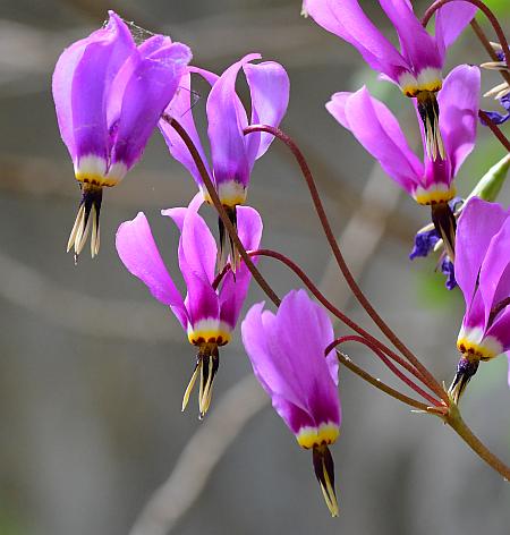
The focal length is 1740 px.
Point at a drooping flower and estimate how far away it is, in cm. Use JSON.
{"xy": [111, 109], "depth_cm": 18.7}
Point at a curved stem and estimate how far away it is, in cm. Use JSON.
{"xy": [343, 265], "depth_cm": 19.2}
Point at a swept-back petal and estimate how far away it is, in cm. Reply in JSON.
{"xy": [98, 85], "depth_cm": 18.3}
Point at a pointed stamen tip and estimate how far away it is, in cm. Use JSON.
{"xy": [325, 476], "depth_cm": 19.5}
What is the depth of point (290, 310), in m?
0.190
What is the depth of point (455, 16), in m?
0.200
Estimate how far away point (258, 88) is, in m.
0.199
